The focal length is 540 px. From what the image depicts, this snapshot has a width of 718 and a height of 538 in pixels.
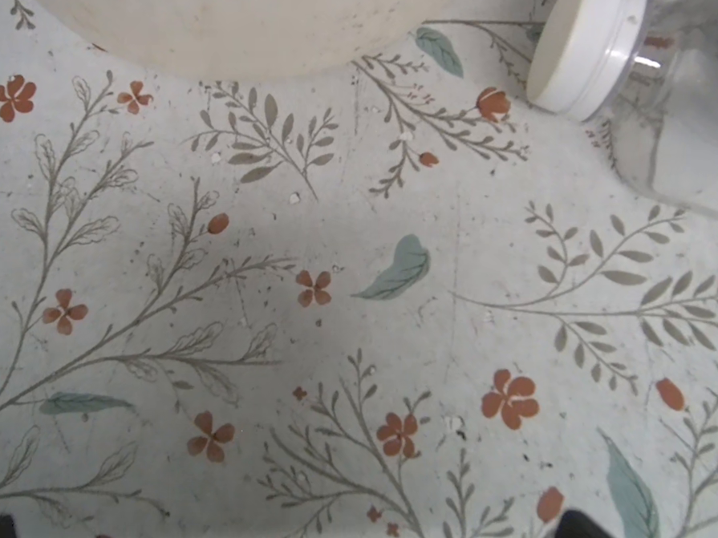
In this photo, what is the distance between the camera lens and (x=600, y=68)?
162mm

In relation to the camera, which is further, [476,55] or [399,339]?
[476,55]

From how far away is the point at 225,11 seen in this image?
147 mm

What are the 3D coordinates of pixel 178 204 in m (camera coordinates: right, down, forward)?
(-0.063, -0.021, 0.179)

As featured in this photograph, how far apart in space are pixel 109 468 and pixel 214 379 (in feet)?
0.133

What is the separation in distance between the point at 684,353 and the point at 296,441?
0.123 metres

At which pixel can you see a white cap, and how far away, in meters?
[582,45], 0.160 meters

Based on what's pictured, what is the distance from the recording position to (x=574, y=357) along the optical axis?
0.597ft

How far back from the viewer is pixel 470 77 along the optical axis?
0.647 feet

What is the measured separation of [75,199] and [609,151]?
0.605 ft

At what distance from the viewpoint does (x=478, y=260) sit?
0.185m

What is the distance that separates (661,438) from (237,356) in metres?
0.130

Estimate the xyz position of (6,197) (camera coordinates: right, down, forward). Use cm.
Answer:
(-12.5, -2.3, 17.3)

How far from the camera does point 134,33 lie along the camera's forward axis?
163 mm

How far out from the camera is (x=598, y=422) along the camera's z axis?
179mm

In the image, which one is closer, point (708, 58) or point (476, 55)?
point (708, 58)

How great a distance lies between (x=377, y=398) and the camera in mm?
174
